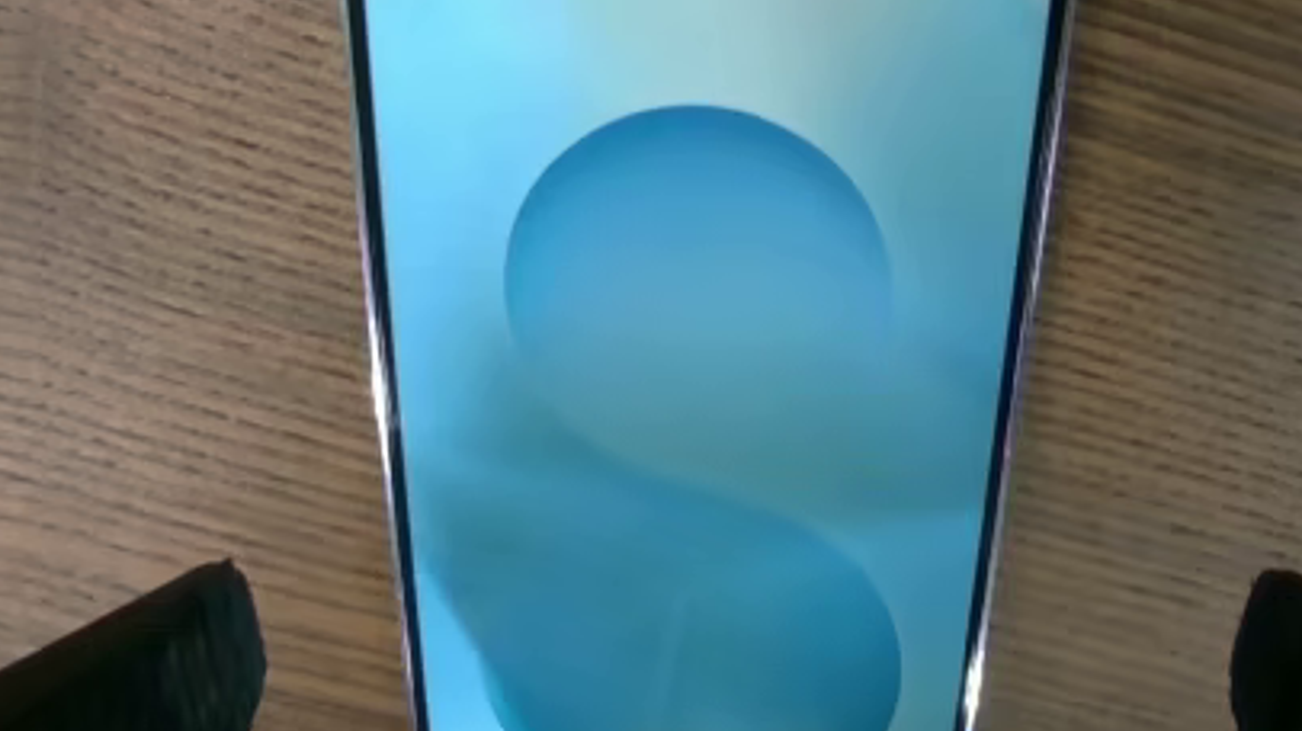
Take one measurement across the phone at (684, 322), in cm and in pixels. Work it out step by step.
Physical size ≈ 7.1 cm
Edges: (373, 322), (1027, 322)
Apparent size = 1027 - 373 = 654 px
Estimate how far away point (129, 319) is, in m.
0.120
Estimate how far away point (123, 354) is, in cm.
12.1
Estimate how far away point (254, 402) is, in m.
0.123
